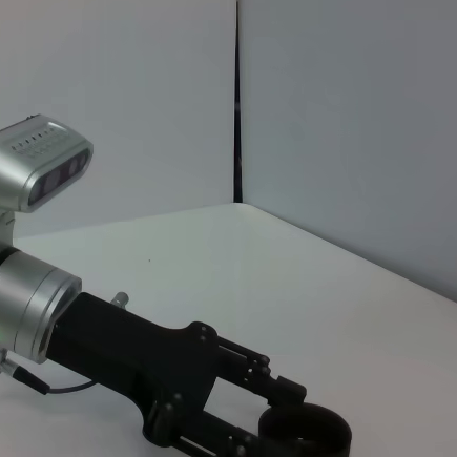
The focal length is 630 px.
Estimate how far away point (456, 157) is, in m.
0.566
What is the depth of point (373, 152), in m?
0.657
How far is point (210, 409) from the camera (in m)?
0.437
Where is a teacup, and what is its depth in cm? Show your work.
Position in the image: (309, 433)
Edges: (258, 430), (350, 430)
Span in the image = 350 - 258 = 92 px
Physical span ≈ 5.1 cm
Depth = focal length · physical span / span in the image = 630 · 5.1 / 92 = 34.9 cm
